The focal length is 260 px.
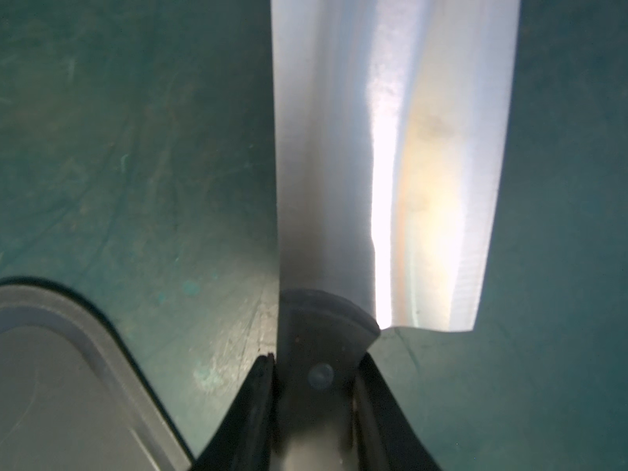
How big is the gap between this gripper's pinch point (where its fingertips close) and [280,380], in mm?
26

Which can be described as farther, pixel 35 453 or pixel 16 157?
pixel 35 453

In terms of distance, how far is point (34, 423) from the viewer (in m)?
0.14

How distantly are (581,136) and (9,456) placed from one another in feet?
1.03

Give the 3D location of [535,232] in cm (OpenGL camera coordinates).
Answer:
(9.5, 0.1, -11.8)

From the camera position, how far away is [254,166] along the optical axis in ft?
0.35

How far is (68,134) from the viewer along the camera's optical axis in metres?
0.10

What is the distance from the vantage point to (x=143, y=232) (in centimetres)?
11.3

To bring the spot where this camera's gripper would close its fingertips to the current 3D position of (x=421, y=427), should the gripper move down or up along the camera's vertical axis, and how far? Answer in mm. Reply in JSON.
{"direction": "down", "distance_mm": 44}

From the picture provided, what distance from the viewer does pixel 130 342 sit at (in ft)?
0.41

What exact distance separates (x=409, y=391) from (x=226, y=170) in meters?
0.13

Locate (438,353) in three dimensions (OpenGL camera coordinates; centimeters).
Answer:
(6.0, -5.3, -13.2)

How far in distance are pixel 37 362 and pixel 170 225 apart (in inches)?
3.87

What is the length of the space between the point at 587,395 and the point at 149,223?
0.733ft

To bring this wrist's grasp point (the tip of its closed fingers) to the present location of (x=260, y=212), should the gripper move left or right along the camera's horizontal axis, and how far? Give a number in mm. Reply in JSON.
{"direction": "left", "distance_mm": 24}

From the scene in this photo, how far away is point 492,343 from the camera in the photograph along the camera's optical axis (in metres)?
0.13

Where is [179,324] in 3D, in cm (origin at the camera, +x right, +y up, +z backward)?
(-6.5, -4.0, -12.5)

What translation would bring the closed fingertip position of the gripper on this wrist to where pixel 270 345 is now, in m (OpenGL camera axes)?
(-0.022, -0.001, -0.032)

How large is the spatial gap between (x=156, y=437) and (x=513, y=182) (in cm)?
20.8

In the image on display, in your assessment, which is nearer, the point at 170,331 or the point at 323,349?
the point at 323,349

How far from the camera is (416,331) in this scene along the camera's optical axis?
12.9 cm

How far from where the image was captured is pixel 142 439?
13.9 centimetres

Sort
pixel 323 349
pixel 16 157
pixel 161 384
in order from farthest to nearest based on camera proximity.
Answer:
pixel 161 384 → pixel 16 157 → pixel 323 349

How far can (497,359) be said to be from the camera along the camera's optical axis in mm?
133

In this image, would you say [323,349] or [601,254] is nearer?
[323,349]

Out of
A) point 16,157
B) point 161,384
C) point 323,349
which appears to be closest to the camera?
point 323,349

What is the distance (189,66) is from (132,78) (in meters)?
0.02
